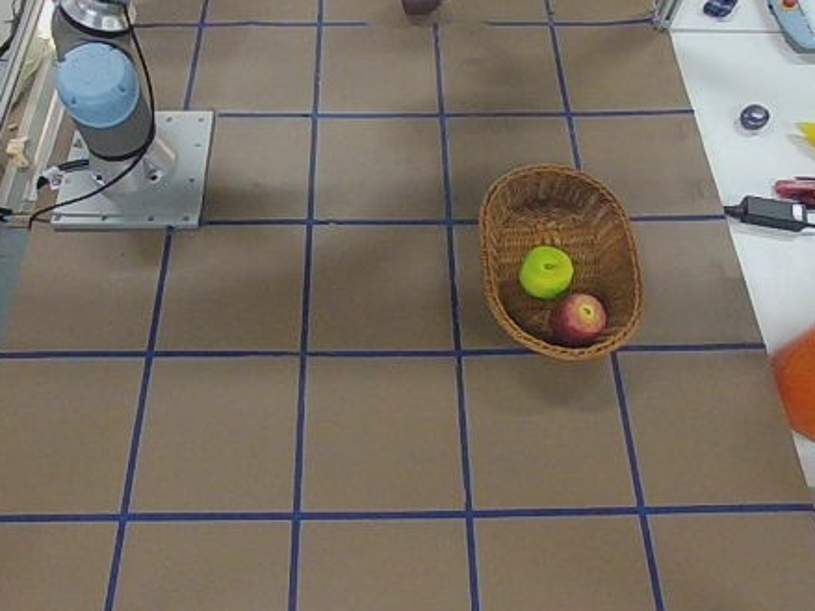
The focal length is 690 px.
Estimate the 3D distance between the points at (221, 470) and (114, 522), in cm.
15.7
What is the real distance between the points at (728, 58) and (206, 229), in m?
1.15
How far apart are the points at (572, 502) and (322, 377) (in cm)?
39.8
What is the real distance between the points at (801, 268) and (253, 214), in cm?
97.4
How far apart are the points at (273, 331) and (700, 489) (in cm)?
66.1
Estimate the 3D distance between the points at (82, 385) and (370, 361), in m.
0.44
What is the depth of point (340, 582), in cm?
90.6
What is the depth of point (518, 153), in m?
1.25
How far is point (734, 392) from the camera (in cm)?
102.7
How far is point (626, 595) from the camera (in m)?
0.89
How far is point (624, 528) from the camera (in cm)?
93.3
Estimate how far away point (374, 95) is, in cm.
132.1
